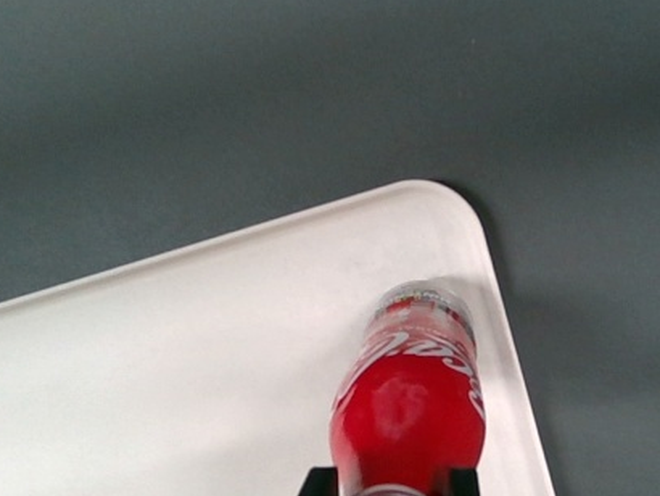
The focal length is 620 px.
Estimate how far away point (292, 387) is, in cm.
33.3
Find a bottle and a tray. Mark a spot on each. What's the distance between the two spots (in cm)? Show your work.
Bottle: pixel (406, 422), depth: about 16.3 cm
Tray: pixel (105, 417), depth: about 34.5 cm
Difference across the image: about 17.7 cm
Depth difference = 34.5 - 16.3 = 18.2 cm
Total distance = sqrt(difference across the image^2 + depth difference^2) = sqrt(17.7^2 + 18.2^2) = 25.4 cm
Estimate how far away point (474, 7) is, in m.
0.30
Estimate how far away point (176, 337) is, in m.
0.34
